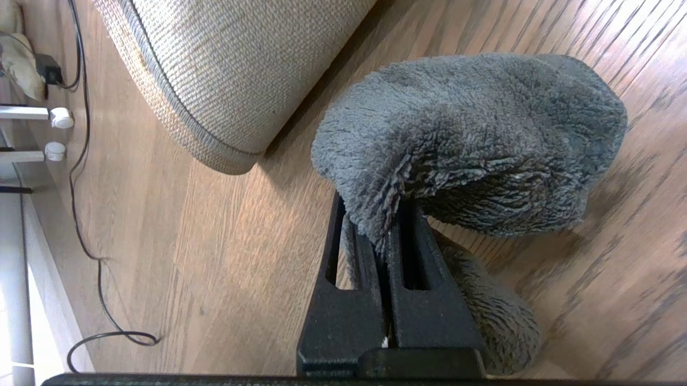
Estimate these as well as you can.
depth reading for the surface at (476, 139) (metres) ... 0.11
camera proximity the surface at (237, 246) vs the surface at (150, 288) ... surface at (237, 246)
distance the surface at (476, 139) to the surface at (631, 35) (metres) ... 0.14
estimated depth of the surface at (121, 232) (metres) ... 0.72
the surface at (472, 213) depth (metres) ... 0.13
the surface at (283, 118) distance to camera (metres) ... 0.28
